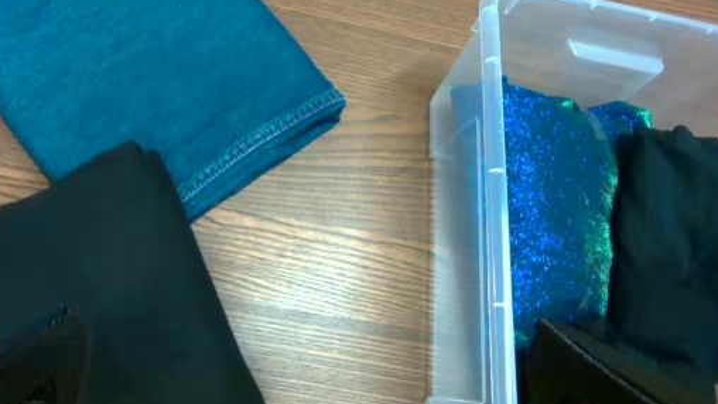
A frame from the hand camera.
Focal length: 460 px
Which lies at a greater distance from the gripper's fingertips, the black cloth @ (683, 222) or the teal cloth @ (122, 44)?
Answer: The black cloth.
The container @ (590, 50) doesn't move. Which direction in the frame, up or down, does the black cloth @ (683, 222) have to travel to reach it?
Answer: Up.
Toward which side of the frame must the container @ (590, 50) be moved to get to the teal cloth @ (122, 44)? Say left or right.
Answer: Left.
